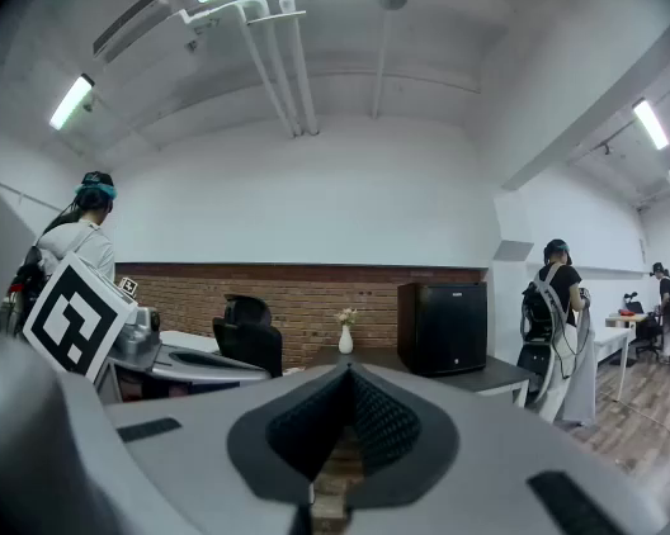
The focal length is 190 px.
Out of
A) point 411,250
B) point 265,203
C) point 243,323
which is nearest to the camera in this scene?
point 243,323

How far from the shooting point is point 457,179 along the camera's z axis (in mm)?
1593

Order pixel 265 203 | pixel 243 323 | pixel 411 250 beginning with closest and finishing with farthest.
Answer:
pixel 243 323 < pixel 411 250 < pixel 265 203

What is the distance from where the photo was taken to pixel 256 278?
1746 millimetres

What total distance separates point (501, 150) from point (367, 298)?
1.86 metres

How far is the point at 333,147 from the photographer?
1.75 m

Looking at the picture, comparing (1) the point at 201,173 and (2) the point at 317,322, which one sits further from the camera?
(1) the point at 201,173

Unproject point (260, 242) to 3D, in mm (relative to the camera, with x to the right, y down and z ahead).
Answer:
(-658, -219, 1649)

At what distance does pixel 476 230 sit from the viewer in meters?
1.50

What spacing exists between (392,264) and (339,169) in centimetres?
102.2

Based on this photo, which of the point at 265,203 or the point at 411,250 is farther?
the point at 265,203

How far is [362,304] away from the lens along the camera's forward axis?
1622mm

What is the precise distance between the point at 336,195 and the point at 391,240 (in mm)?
625

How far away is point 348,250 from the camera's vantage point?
156.8 cm

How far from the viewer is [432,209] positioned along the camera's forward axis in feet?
5.12

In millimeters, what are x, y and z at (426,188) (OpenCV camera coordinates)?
(851, -749, 1602)

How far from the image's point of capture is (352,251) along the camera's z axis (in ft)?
5.13

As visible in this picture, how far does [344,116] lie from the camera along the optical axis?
1.83 m

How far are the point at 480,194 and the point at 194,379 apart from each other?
2.26 meters

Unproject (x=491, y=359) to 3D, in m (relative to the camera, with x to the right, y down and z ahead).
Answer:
(1.022, 0.612, 0.955)

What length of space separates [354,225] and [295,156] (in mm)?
967

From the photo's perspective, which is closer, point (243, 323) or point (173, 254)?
point (243, 323)

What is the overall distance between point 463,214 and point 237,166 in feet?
7.64
